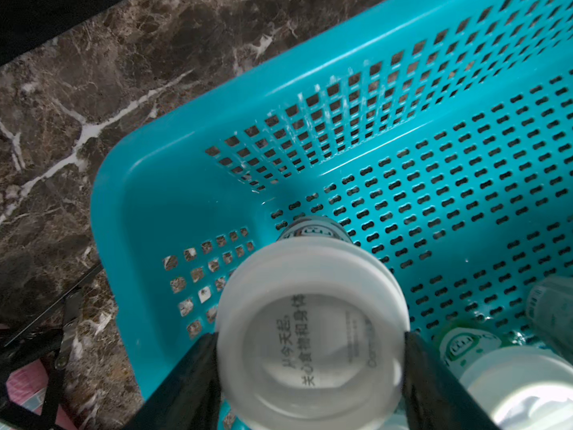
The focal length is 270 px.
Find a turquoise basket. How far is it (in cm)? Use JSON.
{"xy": [486, 123], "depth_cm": 19.6}
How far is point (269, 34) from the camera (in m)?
0.214
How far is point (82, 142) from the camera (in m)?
0.225
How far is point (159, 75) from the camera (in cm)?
22.0
